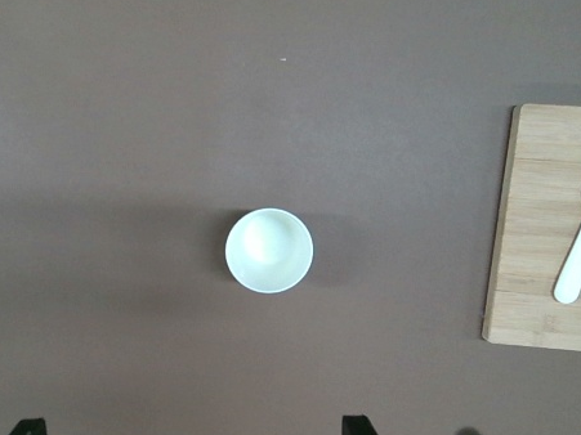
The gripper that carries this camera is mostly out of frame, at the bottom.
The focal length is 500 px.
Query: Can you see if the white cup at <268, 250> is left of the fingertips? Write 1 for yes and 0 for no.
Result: 0
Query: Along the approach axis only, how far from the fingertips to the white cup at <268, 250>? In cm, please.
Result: Around 36 cm forward.
